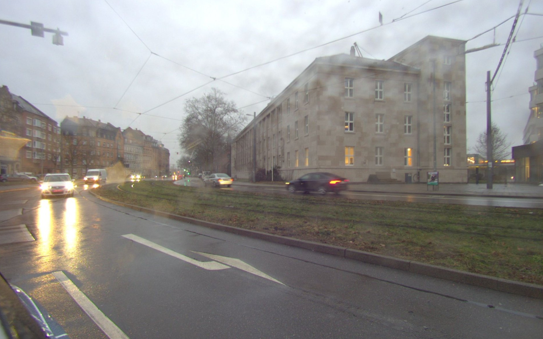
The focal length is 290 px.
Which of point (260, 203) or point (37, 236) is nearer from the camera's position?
point (37, 236)

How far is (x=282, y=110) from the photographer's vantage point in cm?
4107

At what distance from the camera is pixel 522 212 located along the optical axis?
1024cm

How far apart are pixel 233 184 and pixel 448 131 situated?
2545 cm

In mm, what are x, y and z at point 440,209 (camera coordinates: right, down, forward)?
(6492, 1482, 11175)

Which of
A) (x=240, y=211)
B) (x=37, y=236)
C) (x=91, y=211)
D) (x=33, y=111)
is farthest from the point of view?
(x=33, y=111)

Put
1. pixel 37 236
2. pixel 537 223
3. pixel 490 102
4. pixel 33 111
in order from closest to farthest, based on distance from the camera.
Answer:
pixel 37 236 < pixel 537 223 < pixel 490 102 < pixel 33 111

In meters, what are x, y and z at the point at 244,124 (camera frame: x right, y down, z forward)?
(-5.18, -8.43, 55.56)

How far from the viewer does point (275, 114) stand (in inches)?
1747

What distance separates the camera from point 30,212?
11.7 m

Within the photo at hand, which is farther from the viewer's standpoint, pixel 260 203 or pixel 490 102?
pixel 490 102

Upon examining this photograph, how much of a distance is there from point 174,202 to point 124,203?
2.20m

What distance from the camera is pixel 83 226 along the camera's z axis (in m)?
8.10

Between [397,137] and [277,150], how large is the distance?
58.6 ft

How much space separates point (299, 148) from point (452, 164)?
16.8 metres

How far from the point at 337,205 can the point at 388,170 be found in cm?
2153

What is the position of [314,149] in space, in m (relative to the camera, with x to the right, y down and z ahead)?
(4.46, -2.06, 29.99)

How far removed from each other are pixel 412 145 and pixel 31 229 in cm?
3314

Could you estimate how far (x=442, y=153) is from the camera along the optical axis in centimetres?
3121

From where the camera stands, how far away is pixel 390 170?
31.2 meters

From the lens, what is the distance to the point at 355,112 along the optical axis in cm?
3034

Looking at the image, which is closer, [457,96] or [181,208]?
[181,208]

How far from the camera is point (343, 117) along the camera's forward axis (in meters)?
29.9
